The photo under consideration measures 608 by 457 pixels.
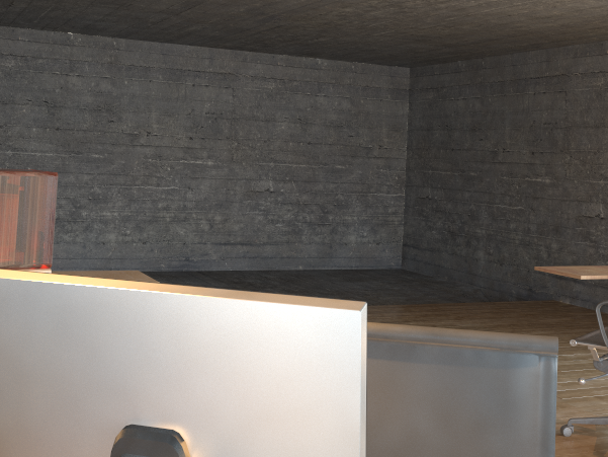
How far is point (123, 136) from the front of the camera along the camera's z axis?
10.0m

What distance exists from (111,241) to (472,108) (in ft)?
14.3

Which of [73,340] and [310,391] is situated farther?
[73,340]

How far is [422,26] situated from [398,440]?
22.5 feet

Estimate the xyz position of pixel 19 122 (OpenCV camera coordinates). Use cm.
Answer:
(-303, -114, 957)

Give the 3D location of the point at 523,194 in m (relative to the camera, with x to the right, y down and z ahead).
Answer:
(2.30, -0.36, 9.33)

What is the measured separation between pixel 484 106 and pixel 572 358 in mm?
4338

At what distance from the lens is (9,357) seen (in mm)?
1064

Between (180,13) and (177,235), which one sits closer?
(180,13)

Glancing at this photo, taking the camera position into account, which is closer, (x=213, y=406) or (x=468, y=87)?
(x=213, y=406)

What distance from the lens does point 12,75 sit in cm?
948

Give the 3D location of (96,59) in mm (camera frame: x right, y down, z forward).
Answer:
(-2302, -1869, 9820)

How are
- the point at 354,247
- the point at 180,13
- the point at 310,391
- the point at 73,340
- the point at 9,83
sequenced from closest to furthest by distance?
the point at 310,391 → the point at 73,340 → the point at 180,13 → the point at 9,83 → the point at 354,247

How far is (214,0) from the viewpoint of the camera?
7097 mm

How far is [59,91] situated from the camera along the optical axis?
970 cm

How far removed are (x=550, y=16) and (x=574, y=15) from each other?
0.62 feet

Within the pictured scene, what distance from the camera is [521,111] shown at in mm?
9336

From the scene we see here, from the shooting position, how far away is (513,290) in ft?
31.2

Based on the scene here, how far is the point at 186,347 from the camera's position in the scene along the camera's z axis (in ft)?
3.27

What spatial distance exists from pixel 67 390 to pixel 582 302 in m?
8.06

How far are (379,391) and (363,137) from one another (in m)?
9.90

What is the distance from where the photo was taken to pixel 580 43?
27.6ft

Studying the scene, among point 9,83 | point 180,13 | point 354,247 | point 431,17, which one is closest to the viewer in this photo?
point 431,17
